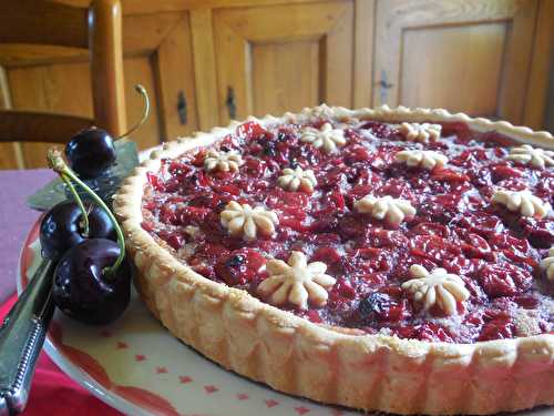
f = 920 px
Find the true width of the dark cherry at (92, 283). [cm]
approximately 2.5 cm
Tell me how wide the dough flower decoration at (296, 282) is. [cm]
approximately 2.4 cm
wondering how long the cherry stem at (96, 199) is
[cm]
approximately 4.1 cm
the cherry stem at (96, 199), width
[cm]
approximately 0.2 cm
